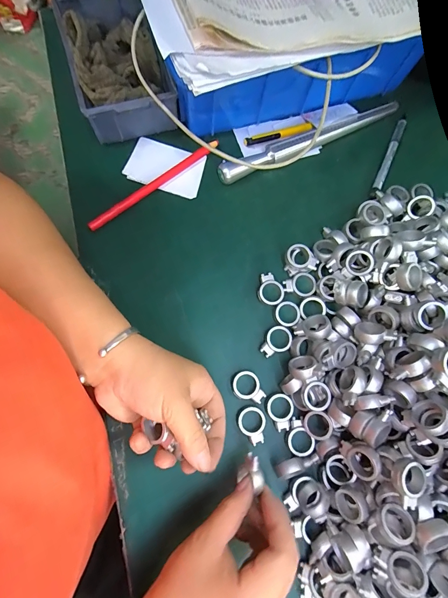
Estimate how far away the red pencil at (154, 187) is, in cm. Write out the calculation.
Opposite edges: (89, 229), (207, 149)
Real size across the line of sight ~ 15.4 cm
Size in pixels = sqrt((207 - 89)**2 + (229 - 149)**2) = 143 px
Focal length ~ 310 px
Distance = focal length * real size / size in pixels = 310 * 15.4 / 143 = 33.4 cm
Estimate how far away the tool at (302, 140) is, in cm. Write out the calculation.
Opposite edges: (219, 175), (398, 105)
Real size across the line of sight ~ 21.7 cm
Size in pixels = sqrt((398 - 219)**2 + (175 - 105)**2) = 192 px
Distance = focal length * real size / size in pixels = 310 * 21.7 / 192 = 35.0 cm
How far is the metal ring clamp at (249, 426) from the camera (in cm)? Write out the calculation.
Opposite edges: (254, 406), (254, 446)
Real size across the line of sight ~ 3.8 cm
Size in pixels = 446 - 406 = 40 px
Distance = focal length * real size / size in pixels = 310 * 3.8 / 40 = 29.4 cm
